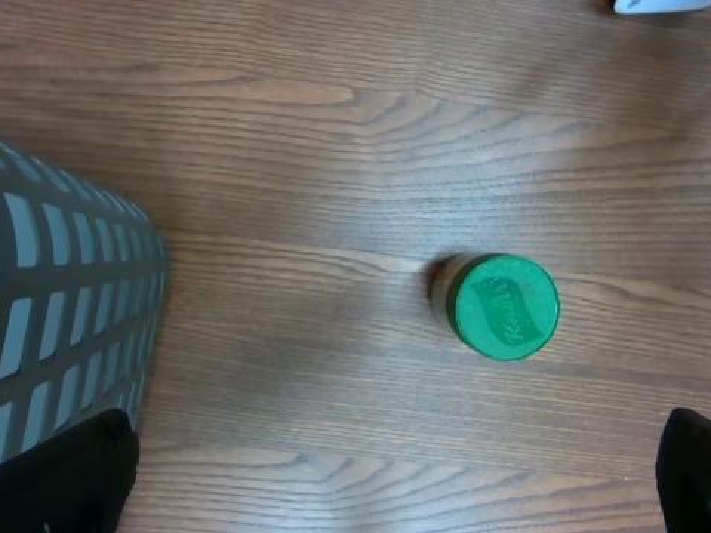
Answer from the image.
Is the spot at pixel column 336, row 292 in excess of 0.2m from the lens?

Yes

In this photo, does the spot at pixel column 215, row 336 lie less than 0.5m from the point the shot was taken from?

Yes

what is distance of the spot at pixel column 462, row 40 to the camera
Round it.

0.37m

Depth to the spot at pixel column 388, row 348, please. Round it.

0.37m

Determine whether the spot at pixel column 664, row 28 is located at a distance greater than 0.71m from the camera.

No

In this photo, does the spot at pixel column 573, row 354 lie less than 0.89m from the point the shot was taken from?

Yes

depth of the spot at pixel column 702, row 104
Round it.

0.37m

